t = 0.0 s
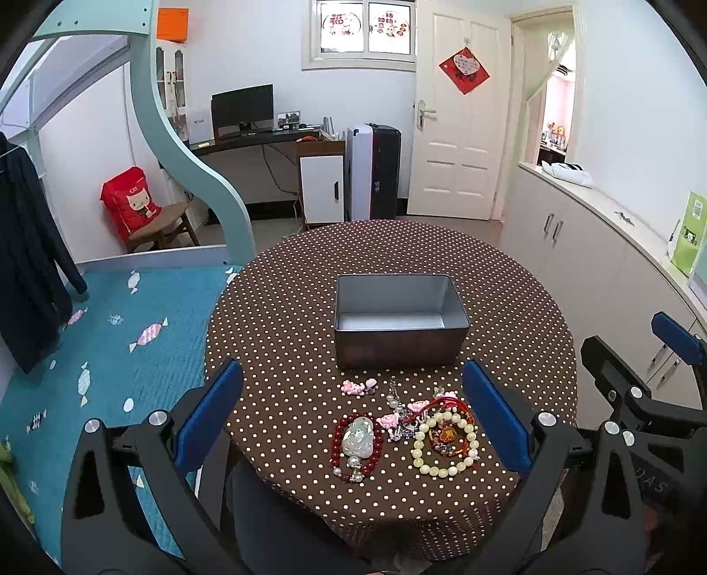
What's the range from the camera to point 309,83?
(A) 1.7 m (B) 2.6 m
A

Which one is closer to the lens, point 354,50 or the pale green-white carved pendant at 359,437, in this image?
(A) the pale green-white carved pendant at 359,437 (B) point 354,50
A

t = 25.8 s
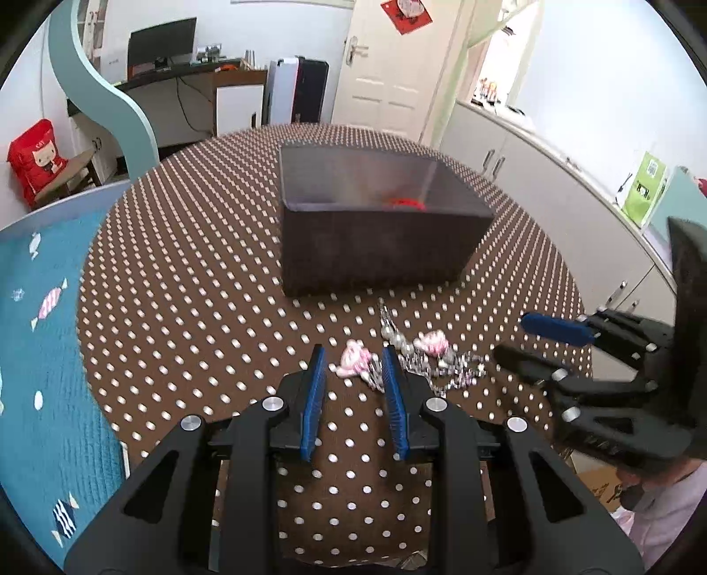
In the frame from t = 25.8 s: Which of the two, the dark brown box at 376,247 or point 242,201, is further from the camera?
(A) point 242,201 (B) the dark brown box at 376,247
A

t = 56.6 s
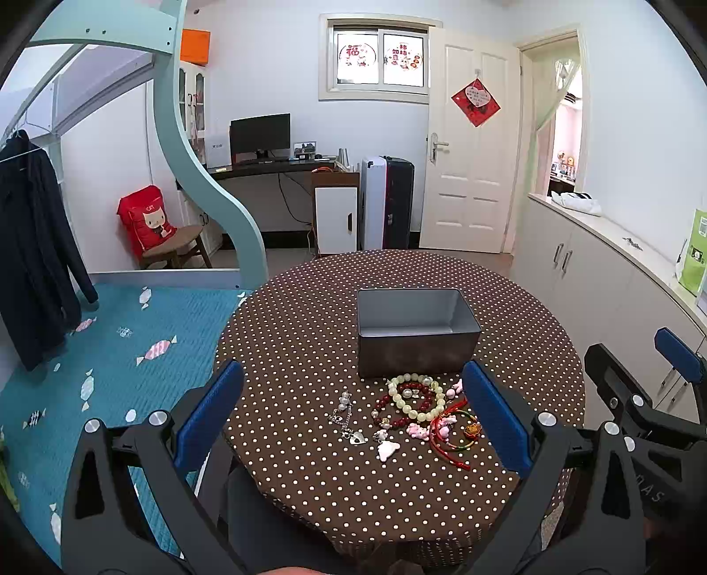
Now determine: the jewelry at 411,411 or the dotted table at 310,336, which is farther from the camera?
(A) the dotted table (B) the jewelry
A

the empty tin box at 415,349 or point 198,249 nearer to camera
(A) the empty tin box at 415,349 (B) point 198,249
A

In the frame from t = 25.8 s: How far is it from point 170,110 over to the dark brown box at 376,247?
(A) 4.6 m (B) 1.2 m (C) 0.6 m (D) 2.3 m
D

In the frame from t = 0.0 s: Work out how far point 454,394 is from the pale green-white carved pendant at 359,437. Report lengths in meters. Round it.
0.1 m

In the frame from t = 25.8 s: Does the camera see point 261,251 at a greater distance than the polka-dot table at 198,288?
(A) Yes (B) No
A

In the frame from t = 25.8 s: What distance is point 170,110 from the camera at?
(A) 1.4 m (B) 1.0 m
A

